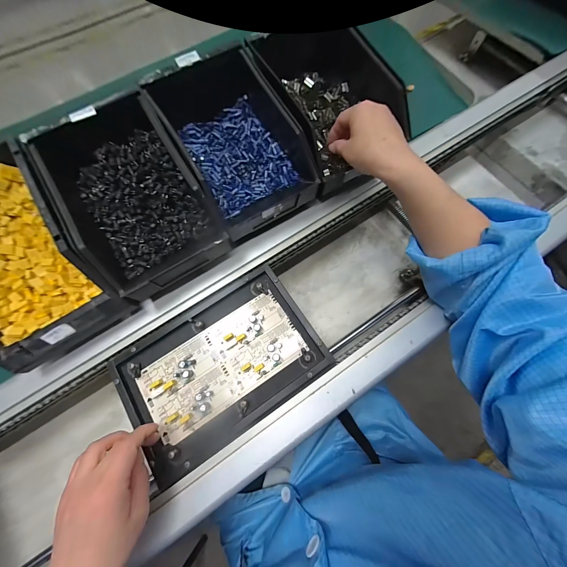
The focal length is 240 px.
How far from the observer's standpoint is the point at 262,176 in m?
0.387

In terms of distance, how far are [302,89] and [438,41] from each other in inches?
24.88

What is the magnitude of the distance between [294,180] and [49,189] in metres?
0.300

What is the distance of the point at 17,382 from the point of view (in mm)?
329

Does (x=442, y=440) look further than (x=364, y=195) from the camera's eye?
Yes

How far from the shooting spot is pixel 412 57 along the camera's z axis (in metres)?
0.464

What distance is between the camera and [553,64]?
18.43 inches

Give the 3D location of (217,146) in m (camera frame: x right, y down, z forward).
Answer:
(-0.109, -0.225, 0.401)

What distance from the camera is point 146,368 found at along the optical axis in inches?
13.16

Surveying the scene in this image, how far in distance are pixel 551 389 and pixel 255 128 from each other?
466 millimetres

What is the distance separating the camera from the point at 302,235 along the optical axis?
0.388 m

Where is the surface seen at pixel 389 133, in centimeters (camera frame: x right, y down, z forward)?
(12.1, -17.1, 27.9)

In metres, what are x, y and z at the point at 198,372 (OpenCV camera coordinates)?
(-0.115, 0.121, 0.331)

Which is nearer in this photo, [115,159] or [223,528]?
[115,159]

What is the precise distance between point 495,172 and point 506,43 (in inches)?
10.44

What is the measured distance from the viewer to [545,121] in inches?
22.13

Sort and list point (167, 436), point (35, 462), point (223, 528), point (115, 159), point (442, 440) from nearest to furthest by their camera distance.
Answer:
1. point (167, 436)
2. point (115, 159)
3. point (35, 462)
4. point (223, 528)
5. point (442, 440)

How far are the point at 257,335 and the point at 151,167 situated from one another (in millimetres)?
282

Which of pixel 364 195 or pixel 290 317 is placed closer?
pixel 290 317

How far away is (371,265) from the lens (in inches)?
19.16

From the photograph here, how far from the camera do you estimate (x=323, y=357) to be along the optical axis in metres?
0.327

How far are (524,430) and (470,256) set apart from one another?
15.5 cm

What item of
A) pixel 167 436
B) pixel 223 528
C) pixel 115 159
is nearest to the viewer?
pixel 167 436
